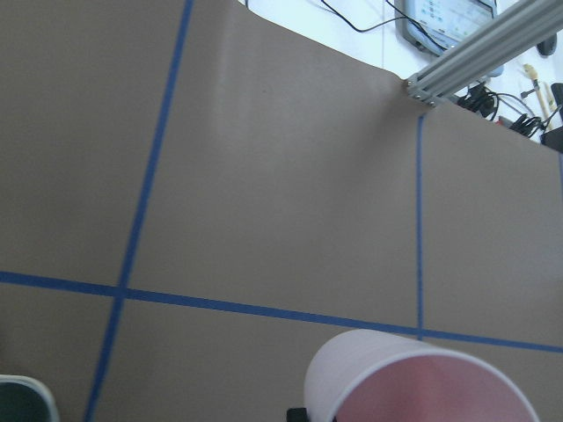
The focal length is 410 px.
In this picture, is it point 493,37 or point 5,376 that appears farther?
point 493,37

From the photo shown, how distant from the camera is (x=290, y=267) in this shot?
1.642ft

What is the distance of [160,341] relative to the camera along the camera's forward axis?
41.2cm

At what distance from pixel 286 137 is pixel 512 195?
1.530 ft

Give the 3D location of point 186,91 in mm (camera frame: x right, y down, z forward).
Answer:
(-114, -147, 493)

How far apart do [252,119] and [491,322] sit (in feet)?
1.58

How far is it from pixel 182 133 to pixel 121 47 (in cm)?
11.8

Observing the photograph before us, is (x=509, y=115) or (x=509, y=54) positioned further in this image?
(x=509, y=115)

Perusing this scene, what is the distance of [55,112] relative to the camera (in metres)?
0.42

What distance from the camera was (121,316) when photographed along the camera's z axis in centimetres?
40.1

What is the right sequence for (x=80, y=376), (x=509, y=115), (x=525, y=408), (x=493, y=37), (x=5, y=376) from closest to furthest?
1. (x=525, y=408)
2. (x=5, y=376)
3. (x=80, y=376)
4. (x=493, y=37)
5. (x=509, y=115)

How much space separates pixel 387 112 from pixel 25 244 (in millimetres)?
520

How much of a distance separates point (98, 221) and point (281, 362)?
250mm

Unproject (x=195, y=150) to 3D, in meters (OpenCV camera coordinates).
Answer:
(-0.101, -0.074, 0.480)

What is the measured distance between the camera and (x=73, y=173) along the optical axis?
1.354 feet

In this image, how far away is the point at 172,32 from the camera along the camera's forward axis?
50.4 cm

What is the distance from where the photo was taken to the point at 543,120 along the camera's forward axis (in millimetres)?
1059

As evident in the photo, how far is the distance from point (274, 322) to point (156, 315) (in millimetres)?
134

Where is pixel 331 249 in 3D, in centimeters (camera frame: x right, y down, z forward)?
(6.4, 4.7, 53.4)

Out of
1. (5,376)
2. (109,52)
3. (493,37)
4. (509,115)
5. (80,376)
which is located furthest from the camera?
(509,115)

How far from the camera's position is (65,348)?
0.37 meters

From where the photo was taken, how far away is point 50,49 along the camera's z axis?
0.43 metres

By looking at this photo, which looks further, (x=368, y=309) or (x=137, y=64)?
(x=368, y=309)
